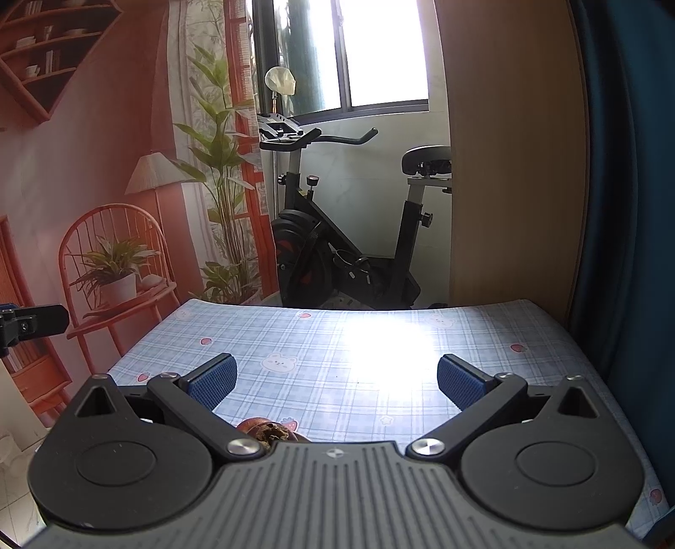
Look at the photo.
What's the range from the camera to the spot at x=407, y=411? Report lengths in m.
About 0.410 m
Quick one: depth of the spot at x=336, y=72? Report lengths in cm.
About 147.5 cm
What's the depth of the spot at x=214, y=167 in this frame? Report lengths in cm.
About 111.1 cm
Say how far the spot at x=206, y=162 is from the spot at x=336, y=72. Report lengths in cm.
About 94.5 cm
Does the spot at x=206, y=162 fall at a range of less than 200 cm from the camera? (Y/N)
Y
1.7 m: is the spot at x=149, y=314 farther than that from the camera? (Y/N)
N
